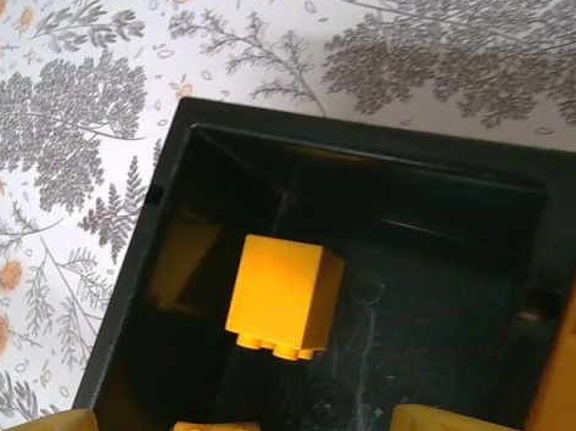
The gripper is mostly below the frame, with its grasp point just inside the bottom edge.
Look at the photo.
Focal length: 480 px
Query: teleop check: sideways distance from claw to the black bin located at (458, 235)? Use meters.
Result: Right 0.081 m
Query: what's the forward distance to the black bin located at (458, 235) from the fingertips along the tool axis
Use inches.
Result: 3.6 in
